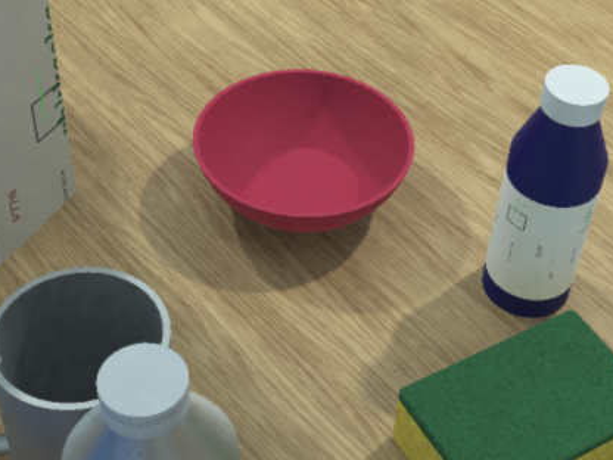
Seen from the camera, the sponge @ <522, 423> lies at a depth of 51.6 centimetres.
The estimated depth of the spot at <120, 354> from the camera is 38.9 centimetres.
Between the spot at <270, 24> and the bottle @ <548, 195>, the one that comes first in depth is the bottle @ <548, 195>.
